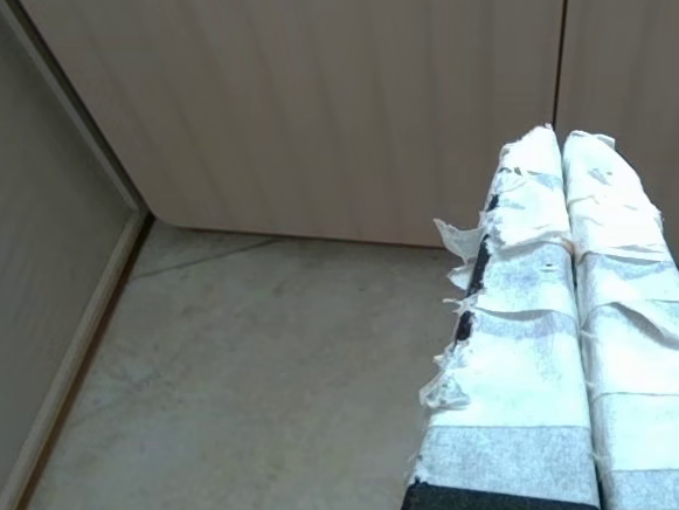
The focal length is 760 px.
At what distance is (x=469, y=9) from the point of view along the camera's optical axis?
0.544 meters

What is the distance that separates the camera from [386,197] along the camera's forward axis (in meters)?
0.769

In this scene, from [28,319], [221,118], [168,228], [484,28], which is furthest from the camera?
[168,228]

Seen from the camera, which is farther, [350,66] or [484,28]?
[350,66]

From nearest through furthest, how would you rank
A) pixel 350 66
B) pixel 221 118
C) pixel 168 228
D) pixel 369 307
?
pixel 350 66, pixel 221 118, pixel 369 307, pixel 168 228

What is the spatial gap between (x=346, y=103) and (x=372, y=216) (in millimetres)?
174

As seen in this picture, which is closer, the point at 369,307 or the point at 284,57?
the point at 284,57

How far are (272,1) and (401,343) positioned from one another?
0.398 metres

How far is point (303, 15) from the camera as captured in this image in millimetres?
589

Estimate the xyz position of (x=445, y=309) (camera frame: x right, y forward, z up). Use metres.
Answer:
(0.120, 0.849, -0.061)

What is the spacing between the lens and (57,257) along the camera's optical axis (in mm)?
825

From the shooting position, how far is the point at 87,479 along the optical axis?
81.2cm

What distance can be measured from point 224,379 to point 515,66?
0.460 m

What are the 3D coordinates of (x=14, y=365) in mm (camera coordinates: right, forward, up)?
(-291, 784, -100)

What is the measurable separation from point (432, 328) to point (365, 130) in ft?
0.833

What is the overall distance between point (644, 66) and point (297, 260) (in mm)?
484

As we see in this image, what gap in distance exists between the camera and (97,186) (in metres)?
0.875

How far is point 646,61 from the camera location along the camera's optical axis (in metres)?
0.541

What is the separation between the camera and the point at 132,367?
0.873 meters

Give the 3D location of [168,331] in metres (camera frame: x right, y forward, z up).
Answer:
(-0.178, 0.891, -0.082)

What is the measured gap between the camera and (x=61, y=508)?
31.51 inches

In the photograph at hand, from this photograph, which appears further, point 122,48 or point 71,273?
point 71,273
